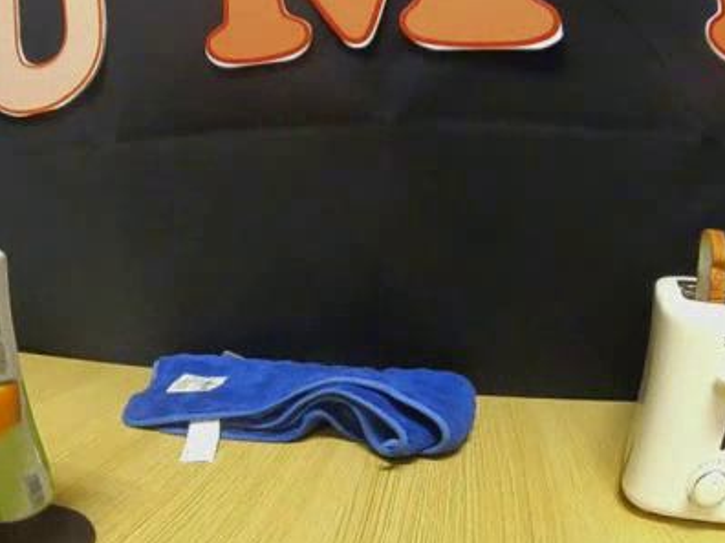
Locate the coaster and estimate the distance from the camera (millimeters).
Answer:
(24, 542), 276 millimeters

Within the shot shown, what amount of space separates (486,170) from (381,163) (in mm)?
101

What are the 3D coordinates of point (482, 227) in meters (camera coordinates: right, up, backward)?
(0.115, 0.046, -0.541)

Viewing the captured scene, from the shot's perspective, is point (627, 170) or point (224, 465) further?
point (627, 170)

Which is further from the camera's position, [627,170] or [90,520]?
[627,170]

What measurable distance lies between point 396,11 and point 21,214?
554 mm

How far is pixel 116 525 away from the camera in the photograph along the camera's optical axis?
32.0 centimetres

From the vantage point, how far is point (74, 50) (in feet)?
2.037

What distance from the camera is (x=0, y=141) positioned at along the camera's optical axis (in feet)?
2.198

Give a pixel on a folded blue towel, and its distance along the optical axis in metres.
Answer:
(301, 403), 0.483 metres

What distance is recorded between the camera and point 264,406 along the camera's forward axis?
49.3 centimetres

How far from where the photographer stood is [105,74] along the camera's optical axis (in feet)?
2.003

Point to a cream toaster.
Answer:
[714,421]

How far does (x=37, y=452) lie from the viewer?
0.893 ft

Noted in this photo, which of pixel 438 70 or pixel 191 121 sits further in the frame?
pixel 191 121

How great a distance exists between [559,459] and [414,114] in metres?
0.361

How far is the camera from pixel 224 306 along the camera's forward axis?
624 millimetres

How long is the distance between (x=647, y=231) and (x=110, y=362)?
0.640m

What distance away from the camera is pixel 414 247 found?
0.563m

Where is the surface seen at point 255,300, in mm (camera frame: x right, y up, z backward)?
(-114, -35, -613)
